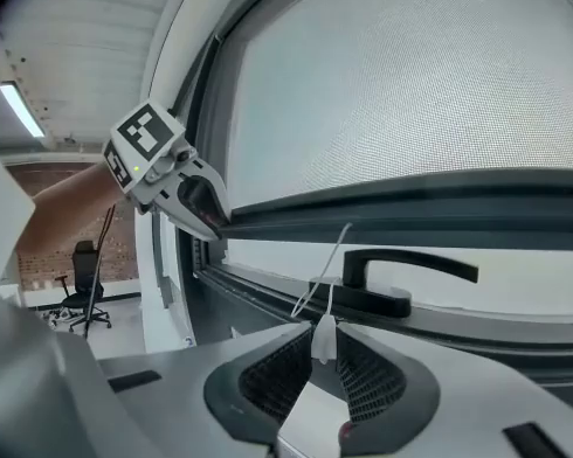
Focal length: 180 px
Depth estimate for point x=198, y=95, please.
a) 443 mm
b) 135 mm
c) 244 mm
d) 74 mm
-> a)
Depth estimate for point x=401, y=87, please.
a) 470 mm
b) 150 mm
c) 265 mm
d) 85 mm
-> b)
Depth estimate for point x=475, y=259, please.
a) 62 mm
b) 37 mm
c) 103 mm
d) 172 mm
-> c)
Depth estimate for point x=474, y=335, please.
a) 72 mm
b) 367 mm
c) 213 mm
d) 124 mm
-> a)
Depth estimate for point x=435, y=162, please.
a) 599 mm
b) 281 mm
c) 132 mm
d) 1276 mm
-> c)
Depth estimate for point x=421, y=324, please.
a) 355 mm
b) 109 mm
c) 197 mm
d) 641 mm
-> b)
